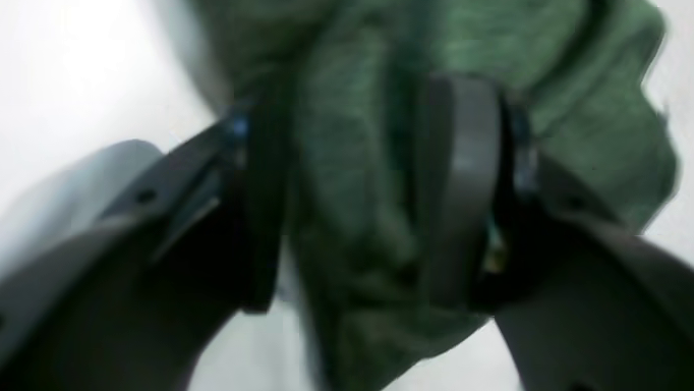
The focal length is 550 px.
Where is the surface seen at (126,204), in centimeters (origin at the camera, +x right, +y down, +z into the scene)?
(-3.3, 0.1, 8.5)

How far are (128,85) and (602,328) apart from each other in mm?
124

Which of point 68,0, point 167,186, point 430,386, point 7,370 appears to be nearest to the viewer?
point 7,370

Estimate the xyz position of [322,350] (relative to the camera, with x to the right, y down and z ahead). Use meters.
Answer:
(-0.007, 0.048, 0.176)

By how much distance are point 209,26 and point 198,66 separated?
11 mm

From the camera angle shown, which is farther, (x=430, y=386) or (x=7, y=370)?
(x=430, y=386)

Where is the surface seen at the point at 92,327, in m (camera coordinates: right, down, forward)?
(-0.029, 0.015, 0.067)

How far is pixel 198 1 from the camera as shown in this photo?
0.144 meters

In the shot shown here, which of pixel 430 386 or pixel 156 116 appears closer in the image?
pixel 156 116

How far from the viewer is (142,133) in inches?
5.76

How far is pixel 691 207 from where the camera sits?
357mm

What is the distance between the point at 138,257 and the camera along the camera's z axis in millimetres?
75

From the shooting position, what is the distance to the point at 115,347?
7.2 cm

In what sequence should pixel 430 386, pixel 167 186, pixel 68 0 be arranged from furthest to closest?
pixel 430 386, pixel 68 0, pixel 167 186

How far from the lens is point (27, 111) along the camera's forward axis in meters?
0.130

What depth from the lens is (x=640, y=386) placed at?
6.5cm

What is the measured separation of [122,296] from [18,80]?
0.275 ft

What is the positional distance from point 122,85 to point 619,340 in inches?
4.97

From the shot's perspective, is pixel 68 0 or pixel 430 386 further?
pixel 430 386

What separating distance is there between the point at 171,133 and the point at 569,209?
10.8cm

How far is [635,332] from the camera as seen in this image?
66 mm

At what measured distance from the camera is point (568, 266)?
77 millimetres
